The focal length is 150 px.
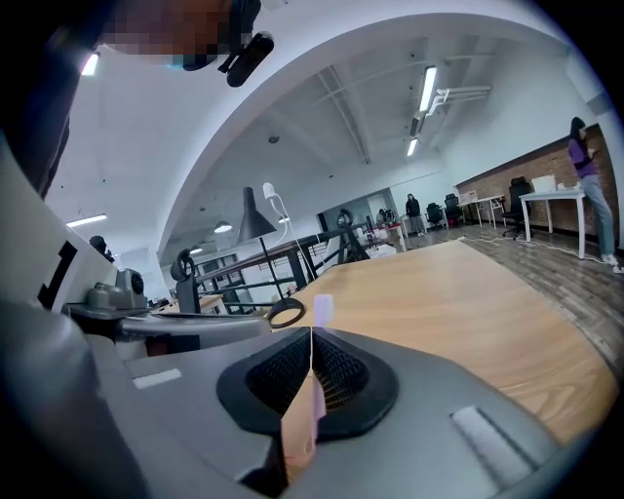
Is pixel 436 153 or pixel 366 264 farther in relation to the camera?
pixel 436 153

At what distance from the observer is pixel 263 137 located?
8.217ft

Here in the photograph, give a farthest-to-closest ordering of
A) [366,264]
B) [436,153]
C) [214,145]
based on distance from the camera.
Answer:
[436,153] > [214,145] > [366,264]

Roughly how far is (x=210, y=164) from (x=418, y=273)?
6.361ft

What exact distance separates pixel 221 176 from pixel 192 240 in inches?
116.40

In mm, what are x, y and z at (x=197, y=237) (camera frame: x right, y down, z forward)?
(-4235, -587, 4562)

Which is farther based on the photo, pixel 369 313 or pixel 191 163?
pixel 191 163

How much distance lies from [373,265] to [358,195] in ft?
15.931

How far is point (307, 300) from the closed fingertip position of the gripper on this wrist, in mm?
476

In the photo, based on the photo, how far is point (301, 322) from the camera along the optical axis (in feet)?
1.350

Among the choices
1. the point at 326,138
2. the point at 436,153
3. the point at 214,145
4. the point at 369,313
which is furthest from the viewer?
the point at 436,153

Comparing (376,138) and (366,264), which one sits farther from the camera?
(376,138)

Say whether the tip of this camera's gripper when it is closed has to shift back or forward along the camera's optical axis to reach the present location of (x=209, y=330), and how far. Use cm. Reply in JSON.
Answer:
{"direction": "back", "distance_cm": 3.3}

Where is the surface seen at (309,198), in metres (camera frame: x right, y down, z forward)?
(-0.150, -2.109, 5.442)

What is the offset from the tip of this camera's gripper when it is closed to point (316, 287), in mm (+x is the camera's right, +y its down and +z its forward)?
(21, 110, 576)

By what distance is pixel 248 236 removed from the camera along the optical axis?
419 mm

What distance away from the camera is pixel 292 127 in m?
2.473

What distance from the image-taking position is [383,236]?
5.355 ft

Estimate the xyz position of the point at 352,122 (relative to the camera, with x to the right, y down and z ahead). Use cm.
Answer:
(87.7, -295.5, 261.8)

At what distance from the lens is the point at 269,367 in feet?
0.204

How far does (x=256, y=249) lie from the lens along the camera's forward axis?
4.896m

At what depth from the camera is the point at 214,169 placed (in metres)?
2.680

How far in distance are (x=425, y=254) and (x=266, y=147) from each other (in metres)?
3.614

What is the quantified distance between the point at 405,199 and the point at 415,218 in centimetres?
79.6

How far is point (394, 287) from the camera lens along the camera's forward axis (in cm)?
43.5

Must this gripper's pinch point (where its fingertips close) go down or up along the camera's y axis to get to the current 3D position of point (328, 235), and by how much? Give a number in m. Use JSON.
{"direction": "up", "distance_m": 0.221}

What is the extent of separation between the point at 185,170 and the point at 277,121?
1.968 m
